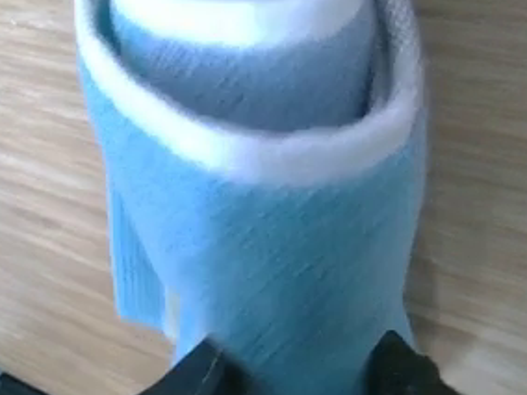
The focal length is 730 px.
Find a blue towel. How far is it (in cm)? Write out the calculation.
Pixel: (245, 25)
Opposite edges: (102, 149), (425, 149)
Apparent size = 425 - 102 = 323 px
Physical size ~ 5.3 cm
Distance from the camera = focal length * physical size / apparent size = 730 * 5.3 / 323 = 12.0 cm
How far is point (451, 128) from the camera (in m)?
0.158
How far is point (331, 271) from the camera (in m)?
0.118
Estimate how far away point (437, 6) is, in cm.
14.6
